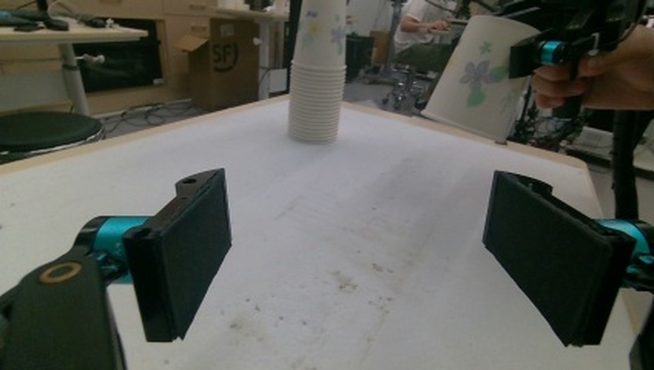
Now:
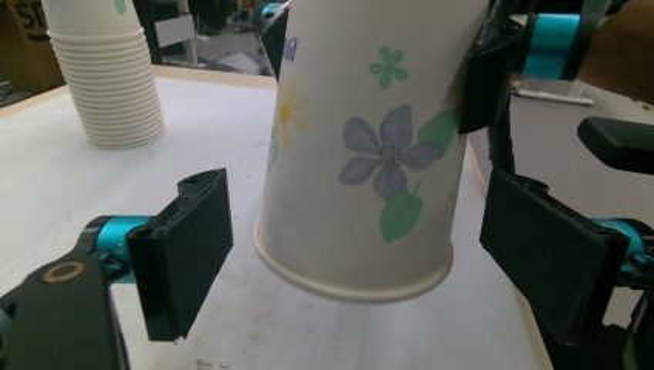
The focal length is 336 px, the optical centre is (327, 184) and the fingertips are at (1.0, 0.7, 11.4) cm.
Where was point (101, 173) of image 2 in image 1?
[298, 155]
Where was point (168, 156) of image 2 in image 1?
[339, 154]
